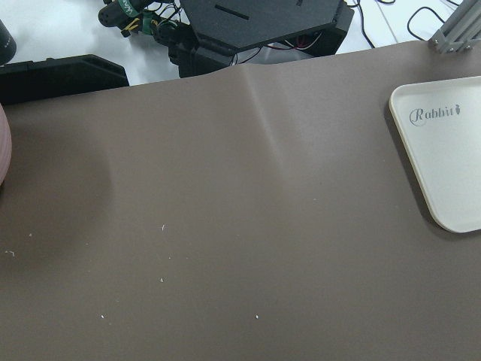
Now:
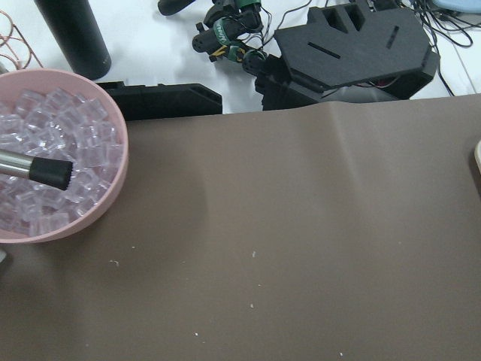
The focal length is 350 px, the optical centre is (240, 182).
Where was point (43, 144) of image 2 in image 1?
out of view
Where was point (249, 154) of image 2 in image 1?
[156, 125]
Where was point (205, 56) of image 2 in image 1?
[118, 31]
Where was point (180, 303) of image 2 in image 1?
[85, 286]
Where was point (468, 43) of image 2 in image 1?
[391, 0]
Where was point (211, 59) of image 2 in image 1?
[124, 34]
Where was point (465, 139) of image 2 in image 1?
[382, 92]
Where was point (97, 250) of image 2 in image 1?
out of view
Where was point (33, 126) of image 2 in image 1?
out of view
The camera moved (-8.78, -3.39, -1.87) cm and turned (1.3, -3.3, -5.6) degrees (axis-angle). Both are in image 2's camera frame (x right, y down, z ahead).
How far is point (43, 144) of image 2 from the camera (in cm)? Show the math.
In image 1: out of view, so can't triangulate
Depth by eye ≈ 39.4 cm
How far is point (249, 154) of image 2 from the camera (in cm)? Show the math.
In image 1: (156, 125)
Lens distortion: small
Corrected for the turn = (156, 125) rotated by (-1.3, 3.3, 5.6) degrees = (183, 127)
Parallax in x = 183 − 249 = -66 px
Pixels from centre = 183 − 240 = -57 px
Depth = (focal length × move right − pixels from centre × move ahead) / parallax = (350 × (-8.78) − (-57) × (-1.87)) / (-66) = (-3073 − 106.59) / (-66) = -3179.59 / (-66) = 48.2 cm
